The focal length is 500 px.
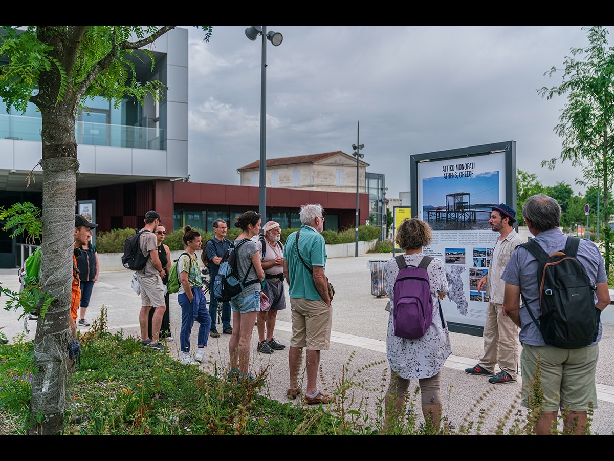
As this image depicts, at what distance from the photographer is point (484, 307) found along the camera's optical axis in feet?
21.1

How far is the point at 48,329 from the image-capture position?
3342 millimetres

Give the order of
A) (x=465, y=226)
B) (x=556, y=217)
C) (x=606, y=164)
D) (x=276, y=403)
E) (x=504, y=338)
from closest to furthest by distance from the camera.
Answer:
1. (x=556, y=217)
2. (x=276, y=403)
3. (x=504, y=338)
4. (x=465, y=226)
5. (x=606, y=164)

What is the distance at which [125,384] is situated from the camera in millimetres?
4812

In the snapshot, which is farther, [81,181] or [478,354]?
[81,181]

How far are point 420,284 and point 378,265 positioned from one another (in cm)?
946

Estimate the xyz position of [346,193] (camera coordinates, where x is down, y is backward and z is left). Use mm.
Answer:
(-2903, -39344, -3146)

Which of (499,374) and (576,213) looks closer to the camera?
(499,374)

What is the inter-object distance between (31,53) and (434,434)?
3.27 meters

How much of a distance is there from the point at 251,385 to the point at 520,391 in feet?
7.18

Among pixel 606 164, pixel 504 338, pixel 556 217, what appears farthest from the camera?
pixel 606 164

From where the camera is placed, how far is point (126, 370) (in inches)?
208

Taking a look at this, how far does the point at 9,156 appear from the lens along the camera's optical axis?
834 inches

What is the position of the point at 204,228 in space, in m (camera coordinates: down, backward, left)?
(-0.11, -30.86, 6.35)

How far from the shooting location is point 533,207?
11.2ft

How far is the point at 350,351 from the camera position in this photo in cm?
691

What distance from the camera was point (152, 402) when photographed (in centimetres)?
412

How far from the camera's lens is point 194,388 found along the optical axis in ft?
14.5

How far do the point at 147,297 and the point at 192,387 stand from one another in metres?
2.85

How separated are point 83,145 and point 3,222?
2149cm

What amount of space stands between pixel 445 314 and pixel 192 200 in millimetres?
23704

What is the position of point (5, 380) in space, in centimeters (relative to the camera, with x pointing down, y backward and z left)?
(132, -438, 266)

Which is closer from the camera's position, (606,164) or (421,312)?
(421,312)
